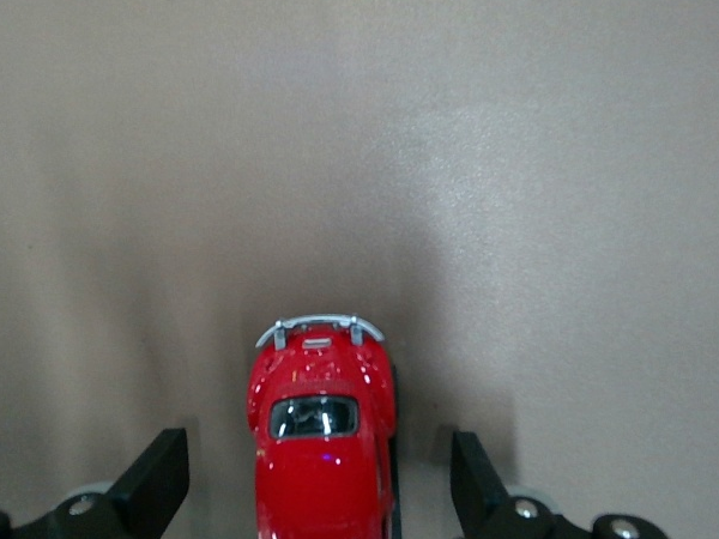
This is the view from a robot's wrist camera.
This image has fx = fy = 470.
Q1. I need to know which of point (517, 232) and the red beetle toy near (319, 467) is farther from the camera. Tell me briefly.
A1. Probably point (517, 232).

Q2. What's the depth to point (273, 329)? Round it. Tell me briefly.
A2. 15 cm from the camera.

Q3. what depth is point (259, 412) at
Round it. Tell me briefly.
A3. About 13 cm from the camera.

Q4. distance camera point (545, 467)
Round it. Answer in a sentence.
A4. I'd say 15 cm.

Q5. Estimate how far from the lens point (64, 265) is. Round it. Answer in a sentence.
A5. It's about 15 cm away.

